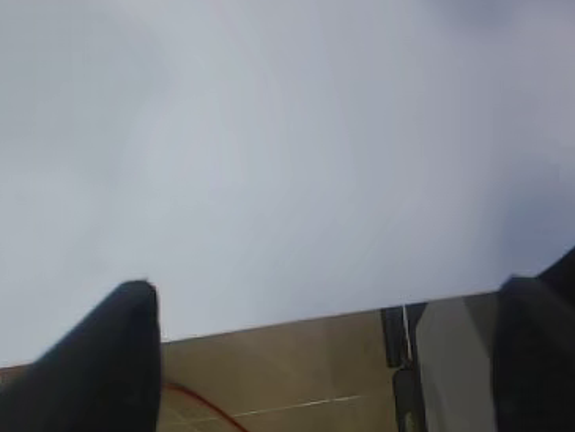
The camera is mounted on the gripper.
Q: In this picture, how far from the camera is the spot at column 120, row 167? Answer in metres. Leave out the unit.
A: 0.303
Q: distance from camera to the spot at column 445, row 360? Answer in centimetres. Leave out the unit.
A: 90.5
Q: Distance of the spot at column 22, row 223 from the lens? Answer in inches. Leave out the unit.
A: 12.2
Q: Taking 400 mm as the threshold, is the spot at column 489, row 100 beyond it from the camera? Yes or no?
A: No.
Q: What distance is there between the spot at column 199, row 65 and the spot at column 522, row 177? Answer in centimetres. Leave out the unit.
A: 13.0
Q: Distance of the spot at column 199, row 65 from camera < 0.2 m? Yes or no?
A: No.
